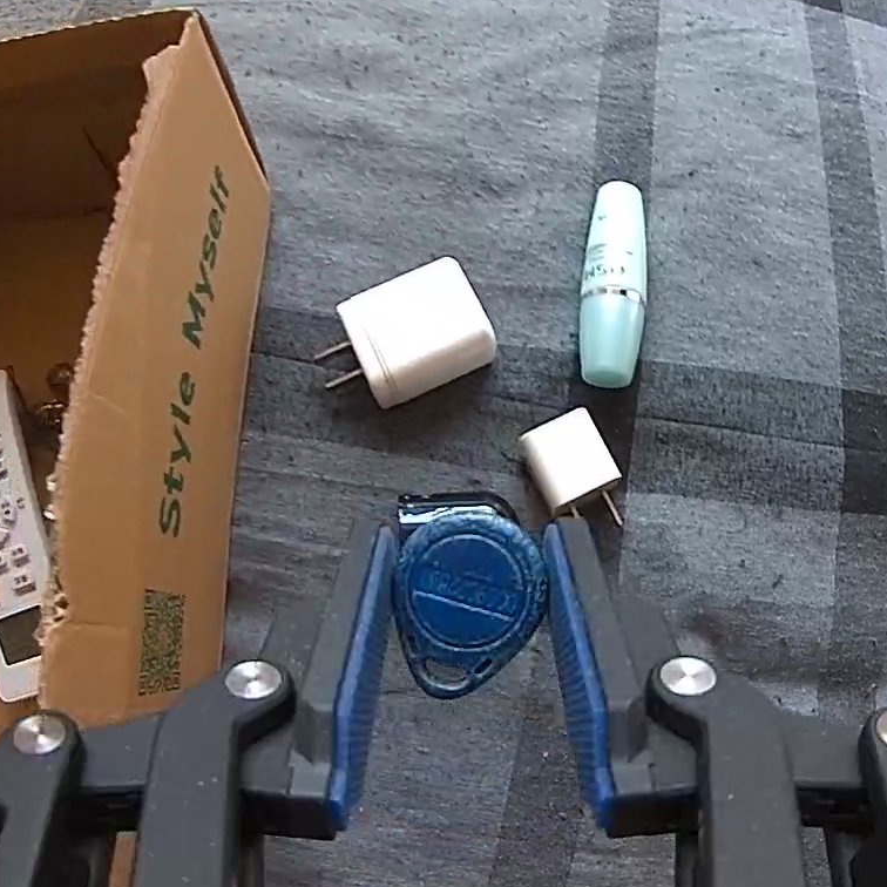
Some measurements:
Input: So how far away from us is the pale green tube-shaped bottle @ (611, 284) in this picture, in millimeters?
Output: 277
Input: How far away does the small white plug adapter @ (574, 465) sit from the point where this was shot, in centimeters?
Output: 25.3
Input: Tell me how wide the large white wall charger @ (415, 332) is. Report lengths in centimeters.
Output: 5.2
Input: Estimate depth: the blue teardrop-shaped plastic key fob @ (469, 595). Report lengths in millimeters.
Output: 117
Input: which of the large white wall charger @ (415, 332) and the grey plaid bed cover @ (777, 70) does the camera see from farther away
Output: grey plaid bed cover
